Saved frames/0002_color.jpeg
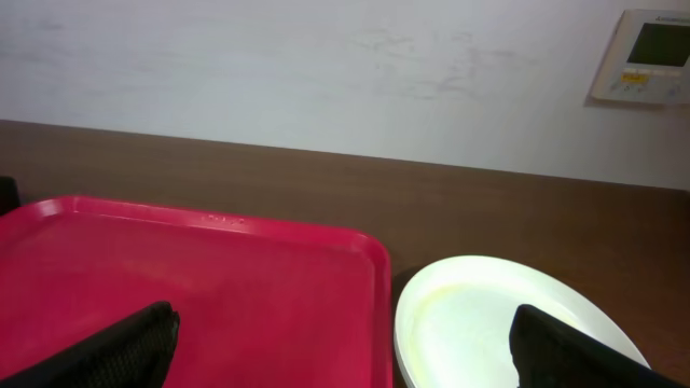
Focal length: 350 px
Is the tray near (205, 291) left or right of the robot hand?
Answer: left
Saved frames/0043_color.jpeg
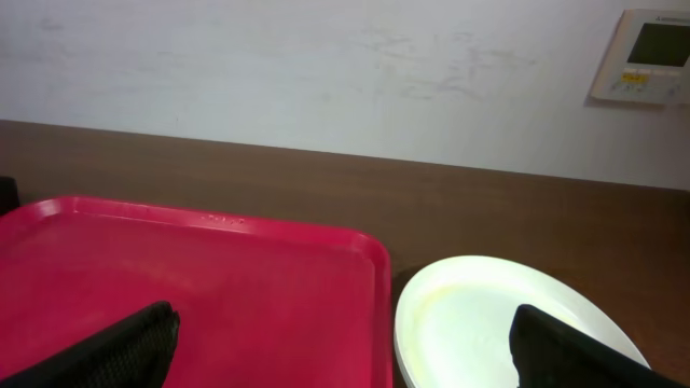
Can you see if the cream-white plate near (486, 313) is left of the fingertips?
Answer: no
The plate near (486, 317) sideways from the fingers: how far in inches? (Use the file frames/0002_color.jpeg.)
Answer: right by 5.1 inches
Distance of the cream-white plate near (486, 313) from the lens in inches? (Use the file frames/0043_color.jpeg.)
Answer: 12.4 inches
